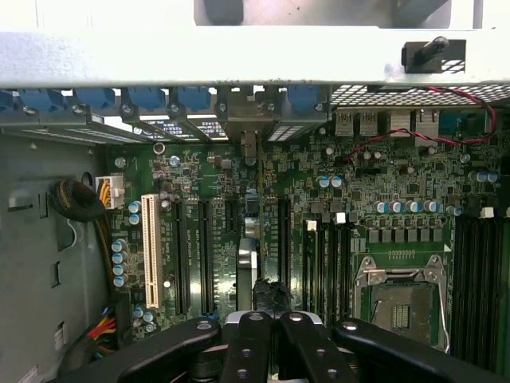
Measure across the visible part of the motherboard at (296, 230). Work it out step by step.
Real span ≈ 27.4 cm
Edges: (112, 223), (455, 237)
Apparent span = √((455 - 112)² + (237 - 223)²) = 343 px
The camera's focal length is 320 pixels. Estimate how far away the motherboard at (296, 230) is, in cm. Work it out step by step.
Distance = focal length · real span / apparent span = 320 · 27.4 / 343 = 25.6 cm
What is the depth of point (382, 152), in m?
0.244
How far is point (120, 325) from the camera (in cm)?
23.1
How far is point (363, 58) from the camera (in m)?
0.092
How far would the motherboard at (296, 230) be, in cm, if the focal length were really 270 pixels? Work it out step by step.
Distance = focal length · real span / apparent span = 270 · 27.4 / 343 = 21.6 cm
